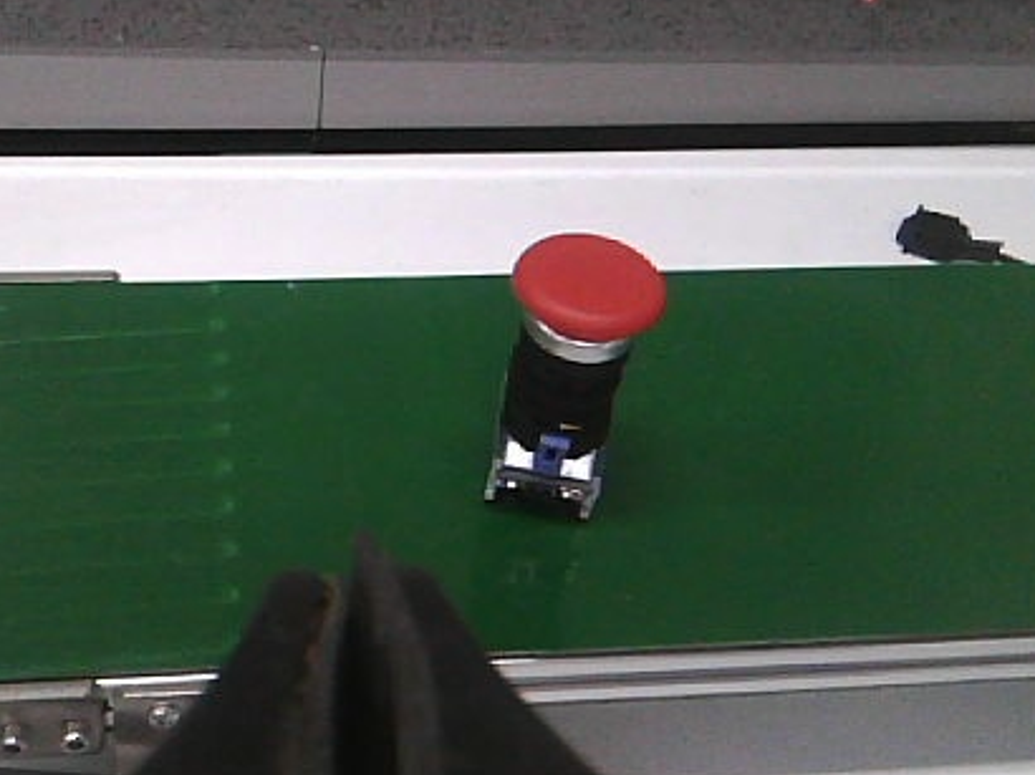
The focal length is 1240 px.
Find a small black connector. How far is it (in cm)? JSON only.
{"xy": [930, 233], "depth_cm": 55.6}
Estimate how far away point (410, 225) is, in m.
0.553
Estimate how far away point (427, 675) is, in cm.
9.0
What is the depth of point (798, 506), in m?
0.360
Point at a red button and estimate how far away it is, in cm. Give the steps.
Pixel: (586, 283)
Opposite edges: (513, 287), (665, 287)
Span in pixels = 665 − 513 = 152 px
True span ≈ 3.8 cm
Distance = focal length × true span ÷ span in pixels = 1240 × 3.8 ÷ 152 = 31.0 cm
